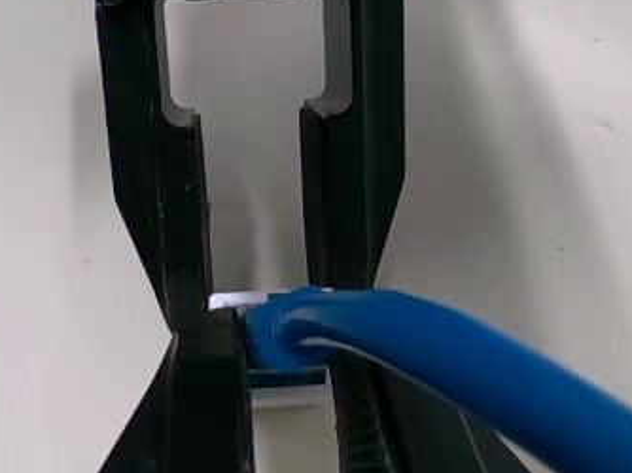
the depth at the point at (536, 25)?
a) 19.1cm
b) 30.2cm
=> a
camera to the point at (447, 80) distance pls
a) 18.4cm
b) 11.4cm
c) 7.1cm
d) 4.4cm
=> a
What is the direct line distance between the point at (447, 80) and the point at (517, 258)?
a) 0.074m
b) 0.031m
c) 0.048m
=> c
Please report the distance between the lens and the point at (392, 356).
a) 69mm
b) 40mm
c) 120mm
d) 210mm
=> a
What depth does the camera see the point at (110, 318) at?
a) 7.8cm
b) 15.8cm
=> b
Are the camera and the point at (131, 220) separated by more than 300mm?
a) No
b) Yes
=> a
